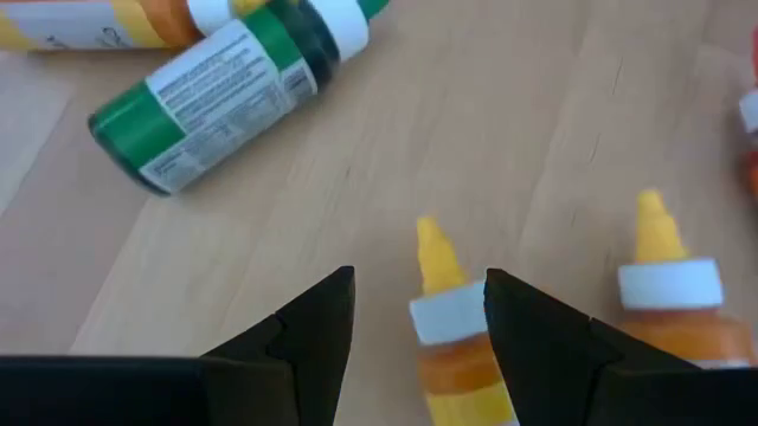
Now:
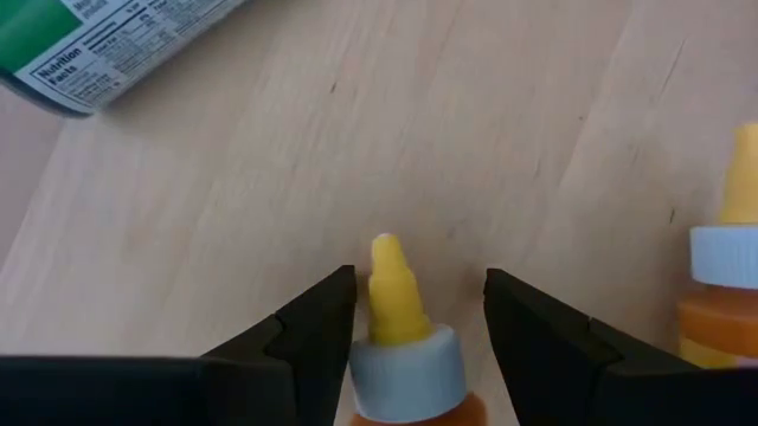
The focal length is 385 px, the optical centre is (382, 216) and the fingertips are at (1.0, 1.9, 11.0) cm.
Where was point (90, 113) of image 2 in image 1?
[171, 192]
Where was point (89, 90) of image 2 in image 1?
[179, 177]
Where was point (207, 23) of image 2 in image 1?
[259, 131]
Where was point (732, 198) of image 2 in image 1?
[641, 244]
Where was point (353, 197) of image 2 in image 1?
[364, 250]
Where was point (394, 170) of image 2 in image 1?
[395, 230]
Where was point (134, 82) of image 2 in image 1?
[205, 171]
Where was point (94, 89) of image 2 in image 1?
[183, 177]
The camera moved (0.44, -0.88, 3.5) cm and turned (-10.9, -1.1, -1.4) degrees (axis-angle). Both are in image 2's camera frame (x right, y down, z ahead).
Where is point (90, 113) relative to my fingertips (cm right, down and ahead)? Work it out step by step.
Match in image 1: (171, 192)
Lens distortion: small
With the camera's turn undone = (171, 192) rotated by (10.9, 1.1, 1.4) degrees = (176, 112)
Disparity in x = 176 - 90 = 86 px
Pixels from centre = 176 - 382 = -206 px
Depth = (focal length * move right - pixels from centre * move ahead) / disparity = (385 * 0.44 - (-206) * 3.5) / 86 = (169.4 - (-721)) / 86 = 890.4 / 86 = 10.4 cm
Right of the camera = (x - centre x) * depth / focal length = (90 - 382) * 10.4 / 385 = -7.9 cm
Down from the camera = (y - centre y) * depth / focal length = (113 - 216) * 10.4 / 385 = -2.8 cm
From the fingertips = (right, down, depth) - fingertips = (-7.9, -2.8, 10.4) - (1.0, 1.9, 11.0) = (-8.9, -4.7, -0.6) cm
Between the fingers? no
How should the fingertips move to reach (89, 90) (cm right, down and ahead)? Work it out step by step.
Match in image 1: (179, 177)
Lens distortion: small
With the camera's turn undone = (179, 177) rotated by (10.9, 1.1, 1.4) degrees = (183, 96)
Disparity in x = 183 - 89 = 94 px
Pixels from centre = 183 - 382 = -199 px
Depth = (focal length * move right - pixels from centre * move ahead) / disparity = (385 * 0.44 - (-199) * 3.5) / 94 = (169.4 - (-696.5)) / 94 = 865.9 / 94 = 9.2 cm
Right of the camera = (x - centre x) * depth / focal length = (89 - 382) * 9.2 / 385 = -7.0 cm
Down from the camera = (y - centre y) * depth / focal length = (90 - 216) * 9.2 / 385 = -3.0 cm
From the fingertips = (right, down, depth) - fingertips = (-7.0, -3.0, 9.2) - (1.0, 1.9, 11.0) = (-8.0, -4.9, -1.8) cm
Between the fingers? no
